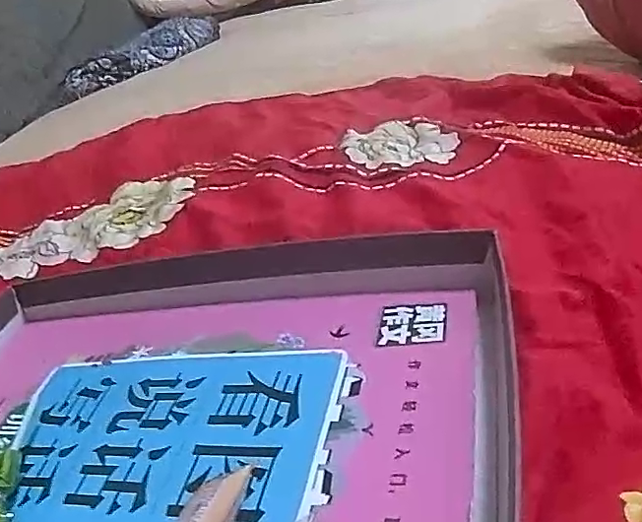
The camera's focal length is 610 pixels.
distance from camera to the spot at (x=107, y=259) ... 16.4 in.
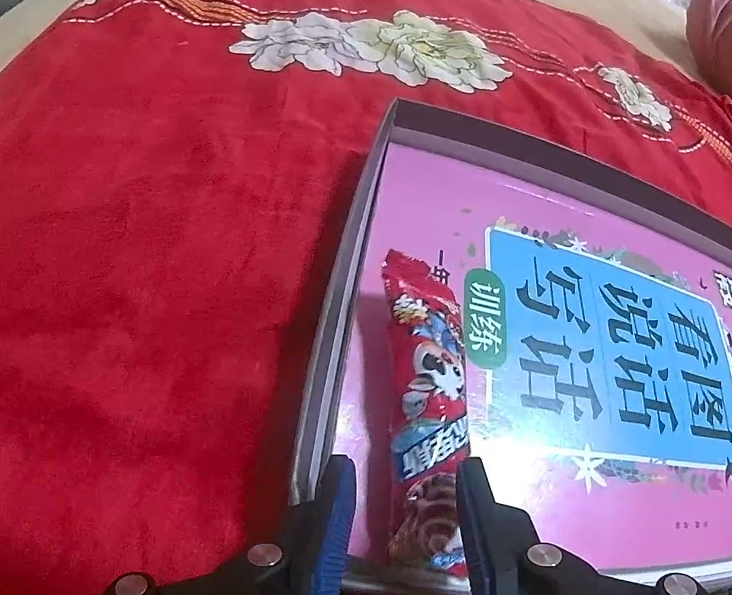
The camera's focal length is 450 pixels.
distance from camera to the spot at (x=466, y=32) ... 13.5 in.
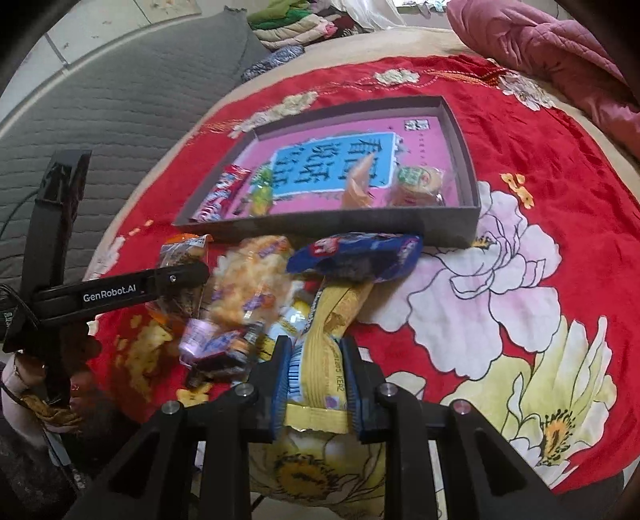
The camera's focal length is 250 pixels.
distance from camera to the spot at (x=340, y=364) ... 4.0 in.
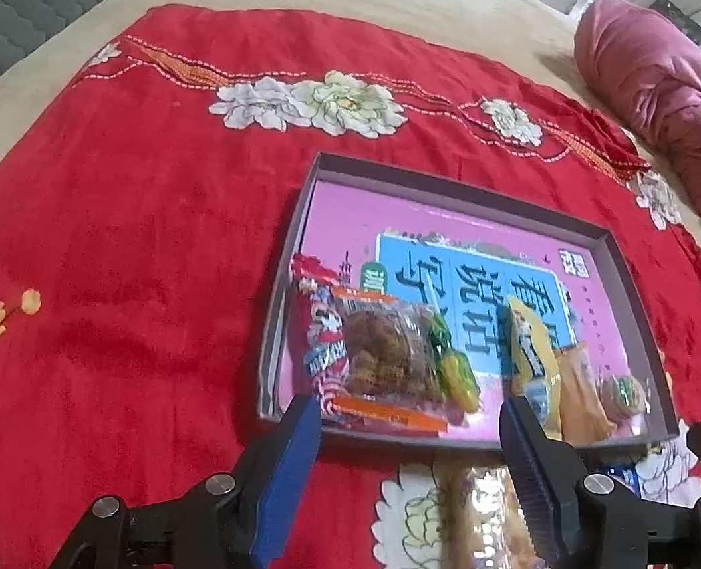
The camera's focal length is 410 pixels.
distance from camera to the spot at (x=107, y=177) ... 11.4 in.
